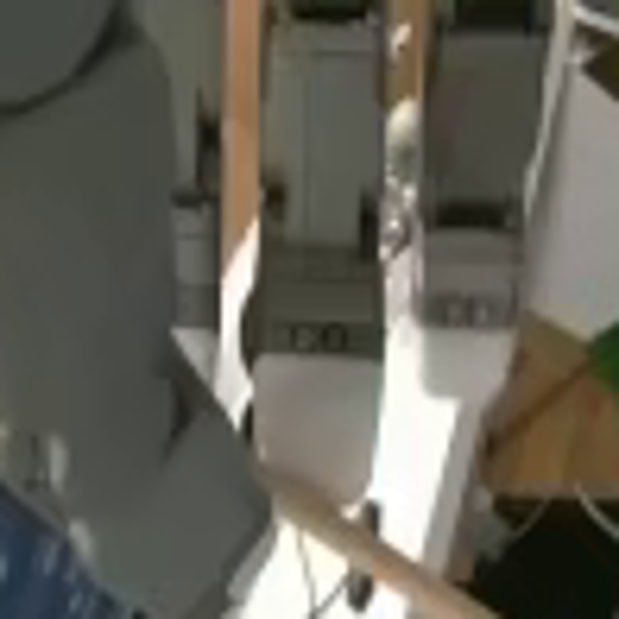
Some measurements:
Tell me the distance from the viewpoint to the spot at 224,382. -> 99.2 cm
From the camera's point of view, is the spot at 432,476 or the spot at 558,558 farther away? -> the spot at 558,558
Compare the depth of the spot at 565,540 and the spot at 502,457; which is closer to the camera? -> the spot at 565,540
In three-dimensional space, how far apart are the spot at 502,457 and the spot at 3,540? -> 139.9 cm
Straight-line distance, the spot at 514,407 to the spot at 224,382? -> 120.4 cm
Let me check the distance from the spot at 558,558 to the spot at 565,540. -> 1.6 cm
Is the spot at 514,407 more in the foreground than the spot at 3,540? (yes/no) -> no
